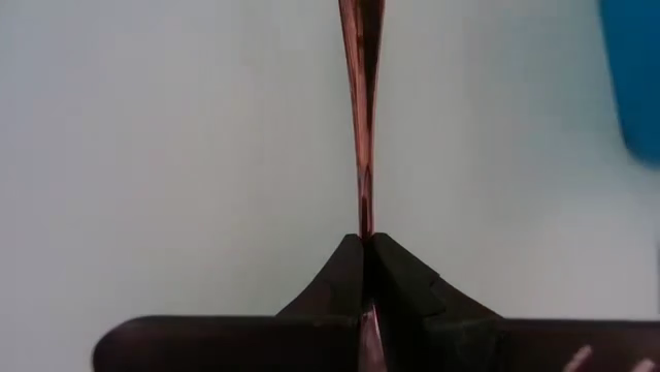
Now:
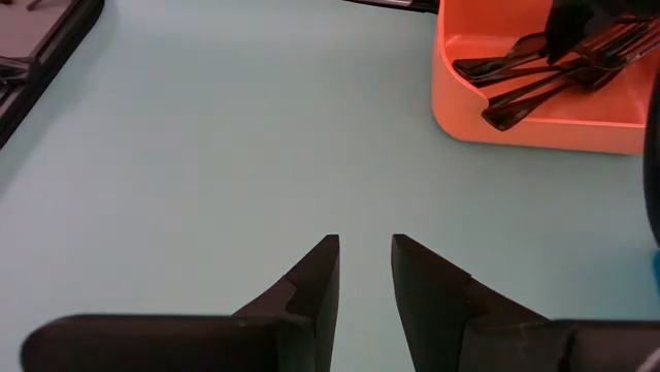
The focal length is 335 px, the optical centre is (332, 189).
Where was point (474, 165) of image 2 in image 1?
out of view
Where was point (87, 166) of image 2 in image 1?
out of view
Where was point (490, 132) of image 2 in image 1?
out of view
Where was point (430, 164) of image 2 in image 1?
out of view
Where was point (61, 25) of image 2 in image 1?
out of view
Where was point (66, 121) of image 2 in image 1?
out of view
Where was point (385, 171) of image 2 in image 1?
out of view
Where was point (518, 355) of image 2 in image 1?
on the gripper
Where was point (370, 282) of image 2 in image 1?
[230, 51]
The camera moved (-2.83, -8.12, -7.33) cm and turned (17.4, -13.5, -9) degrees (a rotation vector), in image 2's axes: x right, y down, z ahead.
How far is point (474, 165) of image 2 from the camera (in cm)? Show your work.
In image 1: out of view, so can't triangulate
Depth by eye ≈ 26.8 cm
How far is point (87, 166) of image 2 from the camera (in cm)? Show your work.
In image 1: out of view, so can't triangulate
Depth by eye ≈ 27.9 cm
